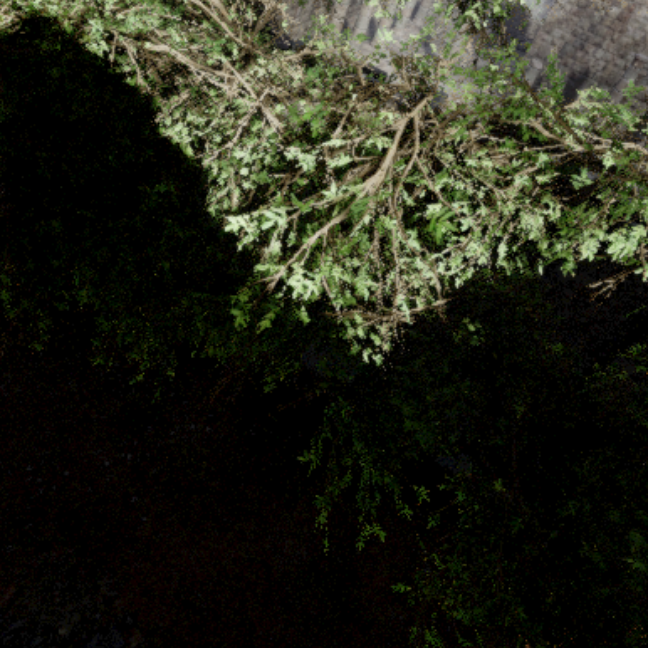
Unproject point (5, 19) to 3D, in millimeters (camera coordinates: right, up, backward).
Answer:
(-2433, 2329, -3741)

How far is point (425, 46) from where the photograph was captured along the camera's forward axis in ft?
89.2

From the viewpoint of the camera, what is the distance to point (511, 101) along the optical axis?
308cm

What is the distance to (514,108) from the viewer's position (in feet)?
9.72

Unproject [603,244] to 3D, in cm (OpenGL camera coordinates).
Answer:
(470, 139, -924)

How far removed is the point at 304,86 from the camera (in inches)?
153

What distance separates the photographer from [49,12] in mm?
3591

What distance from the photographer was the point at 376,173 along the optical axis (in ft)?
8.36

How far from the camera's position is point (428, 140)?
2.90 m

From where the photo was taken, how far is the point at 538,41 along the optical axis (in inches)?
948

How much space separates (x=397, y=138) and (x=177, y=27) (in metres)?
2.31

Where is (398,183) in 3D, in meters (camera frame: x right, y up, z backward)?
(0.36, 0.69, -2.59)

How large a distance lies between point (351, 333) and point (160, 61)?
2259 mm

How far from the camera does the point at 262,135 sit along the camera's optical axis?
403 cm
